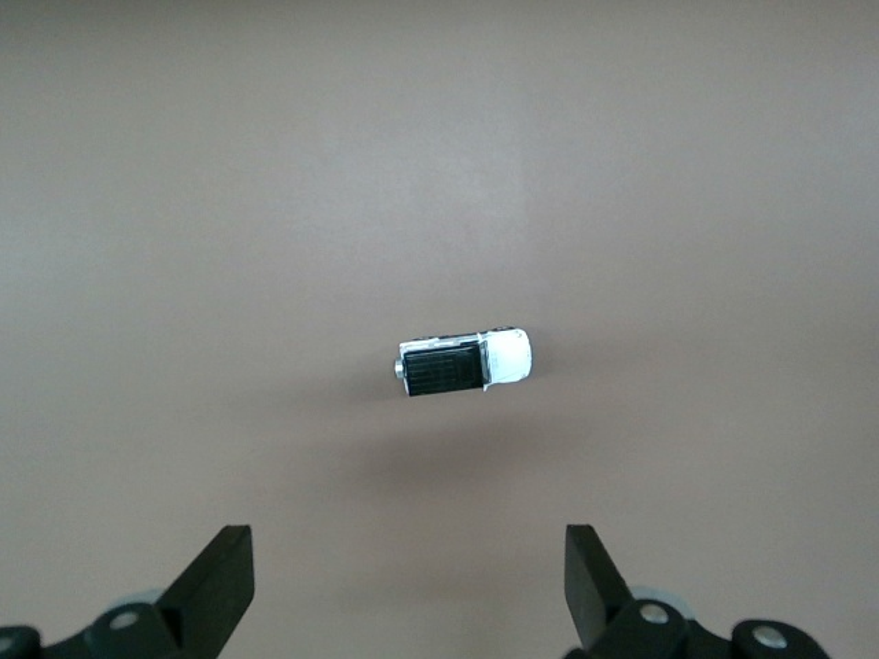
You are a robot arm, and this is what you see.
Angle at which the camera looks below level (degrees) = 82
